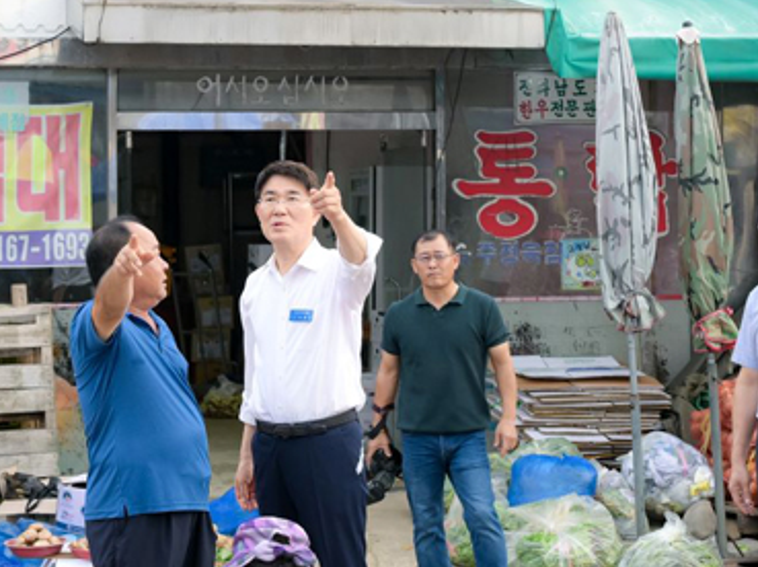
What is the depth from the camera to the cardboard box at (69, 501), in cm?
831.2
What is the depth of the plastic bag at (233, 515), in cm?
814.8
